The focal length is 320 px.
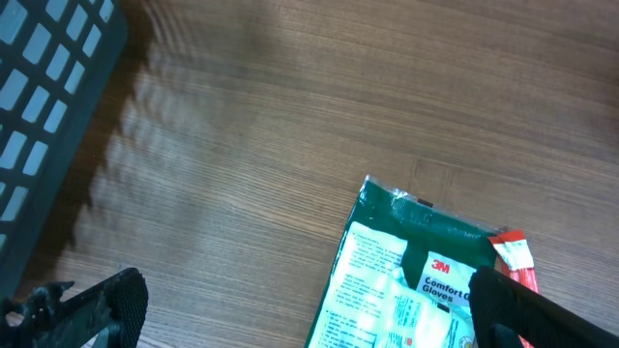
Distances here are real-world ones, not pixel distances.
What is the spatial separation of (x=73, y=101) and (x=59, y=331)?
26.8cm

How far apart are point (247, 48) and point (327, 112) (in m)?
0.111

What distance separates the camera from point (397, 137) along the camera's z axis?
31.2 cm

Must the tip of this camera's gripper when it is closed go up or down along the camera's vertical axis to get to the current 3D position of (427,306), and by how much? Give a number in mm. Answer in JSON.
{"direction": "down", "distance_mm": 67}

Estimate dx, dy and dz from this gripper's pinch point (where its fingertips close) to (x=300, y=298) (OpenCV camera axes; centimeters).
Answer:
(-0.8, 7.3, 17.7)

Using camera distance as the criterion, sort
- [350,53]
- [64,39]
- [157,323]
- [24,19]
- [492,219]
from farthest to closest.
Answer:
[350,53] → [492,219] → [157,323] → [64,39] → [24,19]

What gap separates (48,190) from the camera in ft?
0.889

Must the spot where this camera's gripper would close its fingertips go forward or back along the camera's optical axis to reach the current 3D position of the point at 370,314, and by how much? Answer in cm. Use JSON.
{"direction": "forward", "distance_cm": 16.0}

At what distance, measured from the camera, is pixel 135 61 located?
0.322 meters

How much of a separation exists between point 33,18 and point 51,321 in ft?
0.769

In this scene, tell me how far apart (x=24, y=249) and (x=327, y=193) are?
261mm

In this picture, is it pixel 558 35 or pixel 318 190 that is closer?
pixel 318 190

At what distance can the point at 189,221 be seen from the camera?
285mm

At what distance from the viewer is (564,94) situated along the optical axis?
1.087 feet

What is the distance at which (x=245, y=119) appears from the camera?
12.23 inches

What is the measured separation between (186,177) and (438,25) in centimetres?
31.3

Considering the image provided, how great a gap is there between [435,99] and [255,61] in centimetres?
19.1

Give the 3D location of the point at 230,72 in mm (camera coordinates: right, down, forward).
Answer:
(-83, -106, 323)

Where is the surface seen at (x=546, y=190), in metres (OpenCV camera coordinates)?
(0.231, 0.015, 0.304)

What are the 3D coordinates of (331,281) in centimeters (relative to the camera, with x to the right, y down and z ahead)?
(1.7, 9.0, 26.5)

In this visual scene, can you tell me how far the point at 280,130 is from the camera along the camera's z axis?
1.016 feet

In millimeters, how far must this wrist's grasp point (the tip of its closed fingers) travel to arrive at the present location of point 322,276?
191

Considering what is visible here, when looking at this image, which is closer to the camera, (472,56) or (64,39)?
(64,39)

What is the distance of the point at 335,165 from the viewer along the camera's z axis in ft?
0.993

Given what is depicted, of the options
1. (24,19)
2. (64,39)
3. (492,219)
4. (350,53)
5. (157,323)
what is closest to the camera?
(24,19)

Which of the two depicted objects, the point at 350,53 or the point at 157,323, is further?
the point at 350,53

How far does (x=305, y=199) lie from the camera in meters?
0.294
